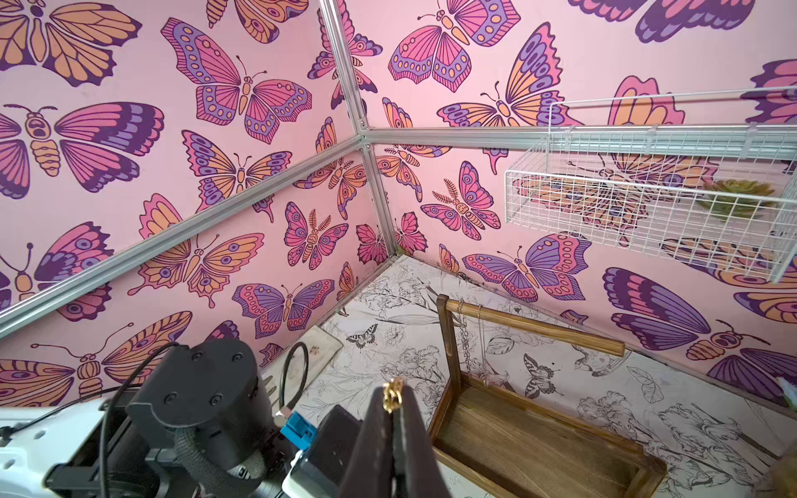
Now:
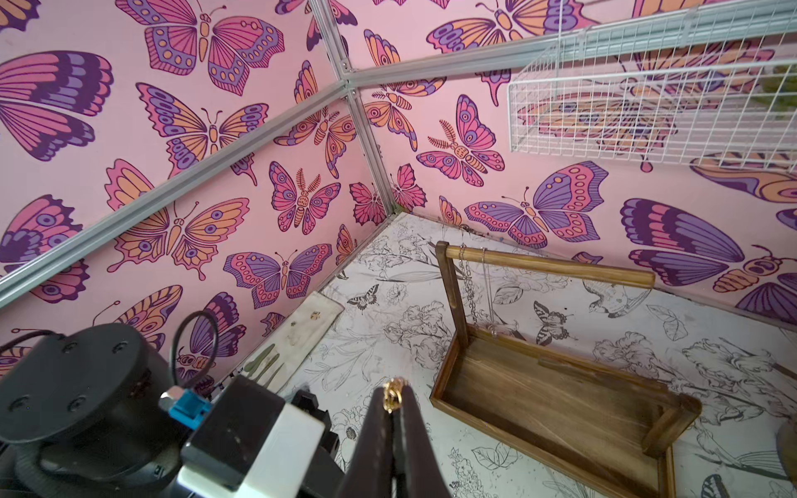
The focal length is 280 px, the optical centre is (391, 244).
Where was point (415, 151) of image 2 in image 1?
[419, 202]
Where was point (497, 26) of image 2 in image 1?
[498, 113]
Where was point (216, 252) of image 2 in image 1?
[228, 281]
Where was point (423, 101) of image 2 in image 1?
[430, 161]
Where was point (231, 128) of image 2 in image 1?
[257, 171]
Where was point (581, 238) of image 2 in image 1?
[568, 297]
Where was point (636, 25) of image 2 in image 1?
[610, 133]
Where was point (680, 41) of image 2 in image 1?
[645, 150]
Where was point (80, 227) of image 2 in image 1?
[111, 252]
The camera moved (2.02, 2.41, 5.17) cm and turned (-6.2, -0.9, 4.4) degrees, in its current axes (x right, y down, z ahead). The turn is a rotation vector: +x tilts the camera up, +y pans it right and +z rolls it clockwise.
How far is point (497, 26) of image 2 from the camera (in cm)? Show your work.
In image 1: (498, 113)
Lens distortion: small, but non-square pixels can throw off triangulation
Estimated depth ≈ 46.6 cm
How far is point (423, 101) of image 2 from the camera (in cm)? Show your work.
In image 1: (430, 161)
Lens distortion: small, but non-square pixels can throw off triangulation
Estimated depth ≈ 65.4 cm
